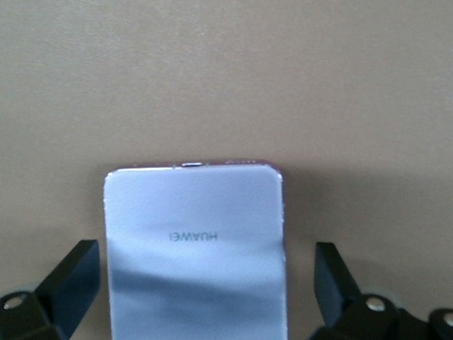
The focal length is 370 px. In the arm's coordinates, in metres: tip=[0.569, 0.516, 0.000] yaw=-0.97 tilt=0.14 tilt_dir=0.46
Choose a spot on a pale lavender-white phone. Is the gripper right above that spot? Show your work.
Pale lavender-white phone: at (194, 254)
Going straight down, the gripper lands at: (210, 251)
Error right in the picture ≈ -0.006 m
Error up in the picture ≈ 0.003 m
Picture right, in the arm's axes = (cos(yaw), sin(yaw)) = (cos(-0.97), sin(-0.97)) = (0.565, -0.825)
Picture up, in the arm's axes = (-sin(yaw), cos(yaw)) = (0.825, 0.565)
Move = error right * picture right + error up * picture up = -0.006 * (0.565, -0.825) + 0.003 * (0.825, 0.565) = (-0.001, 0.007) m
Goal = tip + move = (0.569, 0.516) + (-0.001, 0.007) = (0.568, 0.523) m
Length of the move = sqrt((-0.001)^2 + 0.007^2) = 0.007 m
Lined up (within 0.02 m)? 0.007 < 0.02, so yes
